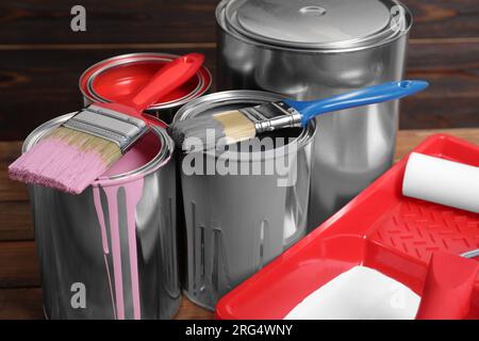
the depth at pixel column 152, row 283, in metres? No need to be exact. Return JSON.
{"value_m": 0.86}
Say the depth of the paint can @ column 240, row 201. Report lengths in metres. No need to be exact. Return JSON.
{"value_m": 0.84}
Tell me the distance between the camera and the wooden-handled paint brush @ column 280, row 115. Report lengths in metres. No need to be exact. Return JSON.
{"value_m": 0.85}
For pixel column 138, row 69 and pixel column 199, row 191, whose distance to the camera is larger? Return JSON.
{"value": "pixel column 138, row 69"}
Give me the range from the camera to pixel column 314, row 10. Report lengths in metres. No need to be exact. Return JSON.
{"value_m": 0.96}
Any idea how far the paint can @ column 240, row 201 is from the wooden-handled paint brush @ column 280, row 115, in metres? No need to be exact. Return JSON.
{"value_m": 0.07}
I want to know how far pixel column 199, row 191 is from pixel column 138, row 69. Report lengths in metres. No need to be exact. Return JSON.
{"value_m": 0.20}
